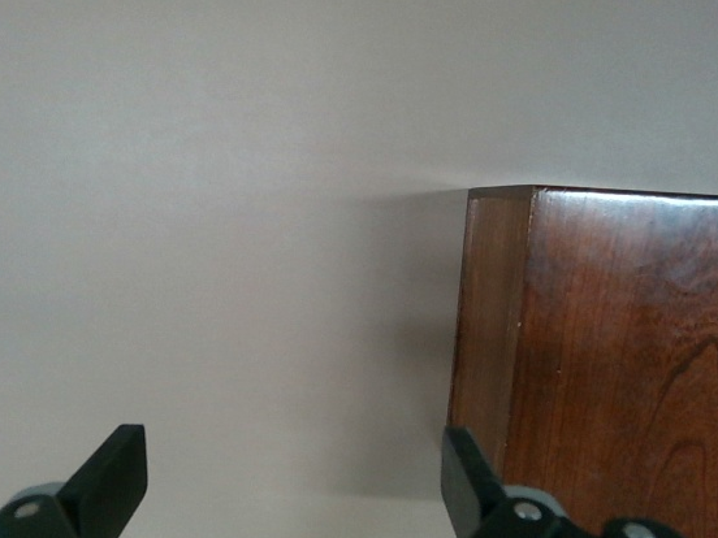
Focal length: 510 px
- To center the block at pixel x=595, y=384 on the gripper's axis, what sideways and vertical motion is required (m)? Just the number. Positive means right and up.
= (0.234, -0.060)
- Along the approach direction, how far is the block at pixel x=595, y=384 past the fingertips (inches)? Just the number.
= 9.7
